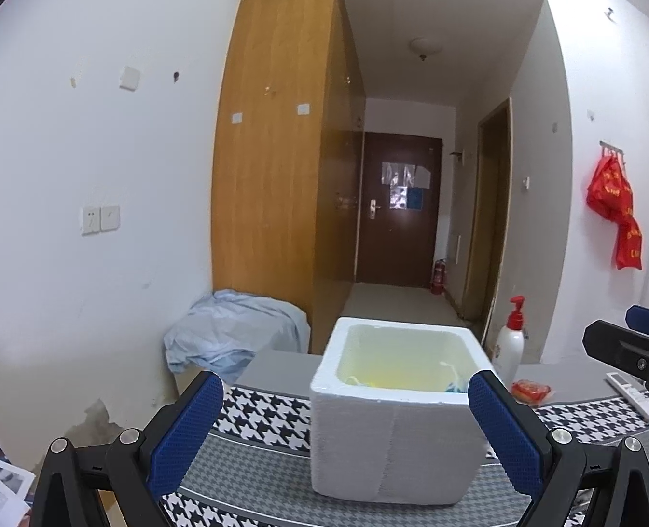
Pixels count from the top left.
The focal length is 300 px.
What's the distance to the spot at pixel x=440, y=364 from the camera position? Somewhere near 35.9 cm.
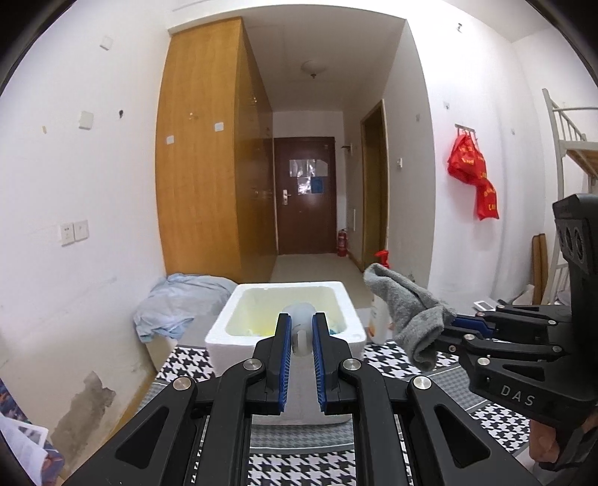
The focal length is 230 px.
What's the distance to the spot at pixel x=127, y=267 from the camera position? Somewhere near 103.1 cm.
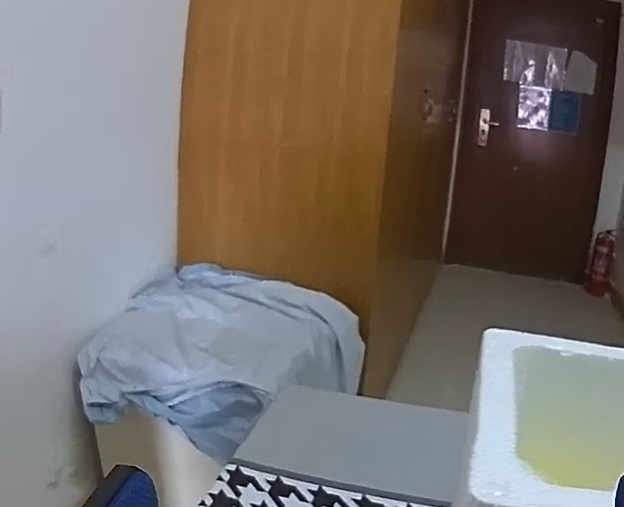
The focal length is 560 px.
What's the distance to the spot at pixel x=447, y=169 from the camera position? Somewhere near 332.6 cm.
